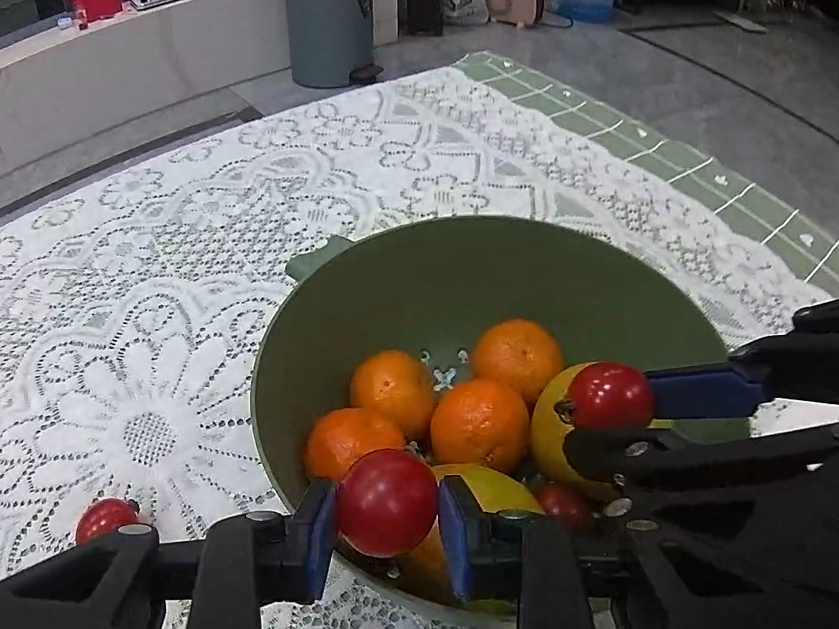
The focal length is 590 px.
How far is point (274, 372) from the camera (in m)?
0.229
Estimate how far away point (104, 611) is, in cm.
6.6
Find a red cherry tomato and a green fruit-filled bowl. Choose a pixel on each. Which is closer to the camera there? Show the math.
Red cherry tomato: at (388, 494), depth ≈ 14.6 cm
Green fruit-filled bowl: at (419, 289), depth ≈ 29.4 cm
Compare the depths: 14.6 < 29.4
Closer: red cherry tomato
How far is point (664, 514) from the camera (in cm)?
11.4
